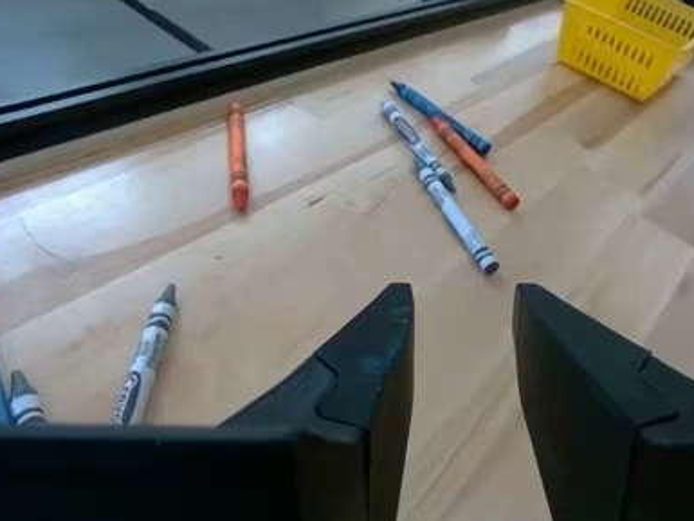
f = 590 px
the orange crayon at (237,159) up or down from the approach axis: down
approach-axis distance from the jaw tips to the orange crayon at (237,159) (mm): 198
